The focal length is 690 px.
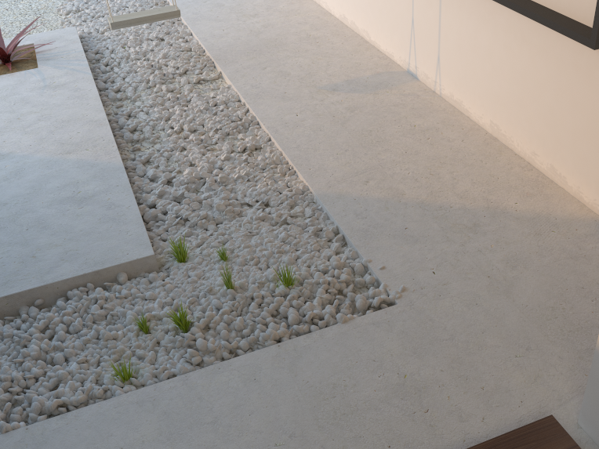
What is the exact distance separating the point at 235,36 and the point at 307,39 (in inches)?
22.7

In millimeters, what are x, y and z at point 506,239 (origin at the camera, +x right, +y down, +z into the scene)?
(910, 65, 2999)

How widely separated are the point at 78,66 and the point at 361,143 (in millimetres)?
2293

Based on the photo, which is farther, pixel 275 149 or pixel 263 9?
pixel 263 9

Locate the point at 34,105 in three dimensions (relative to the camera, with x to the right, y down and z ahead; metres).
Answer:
(-1.66, -0.74, 4.50)

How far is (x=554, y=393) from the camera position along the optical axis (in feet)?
7.44

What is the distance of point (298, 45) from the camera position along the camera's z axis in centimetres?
513

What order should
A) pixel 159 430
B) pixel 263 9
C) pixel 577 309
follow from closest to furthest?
pixel 159 430 → pixel 577 309 → pixel 263 9

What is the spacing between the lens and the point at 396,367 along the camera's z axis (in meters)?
2.44

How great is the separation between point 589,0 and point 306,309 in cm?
168

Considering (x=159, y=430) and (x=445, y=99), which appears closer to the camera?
(x=159, y=430)

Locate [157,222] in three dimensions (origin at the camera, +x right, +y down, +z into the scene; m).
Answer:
(-0.70, -0.01, 3.46)

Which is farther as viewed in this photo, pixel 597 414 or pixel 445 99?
pixel 445 99

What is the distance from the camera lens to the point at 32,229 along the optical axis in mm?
3310

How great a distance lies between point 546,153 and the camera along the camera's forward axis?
3.34m

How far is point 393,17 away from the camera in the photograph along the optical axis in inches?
180

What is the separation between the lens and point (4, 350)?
2751 millimetres

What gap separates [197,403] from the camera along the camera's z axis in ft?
7.85

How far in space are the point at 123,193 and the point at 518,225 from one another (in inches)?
75.2

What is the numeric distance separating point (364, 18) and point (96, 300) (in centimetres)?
304

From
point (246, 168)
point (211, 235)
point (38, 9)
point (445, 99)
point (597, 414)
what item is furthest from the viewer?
point (38, 9)

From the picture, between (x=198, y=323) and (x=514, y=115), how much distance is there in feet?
6.37

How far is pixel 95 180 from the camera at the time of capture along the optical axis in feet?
11.9
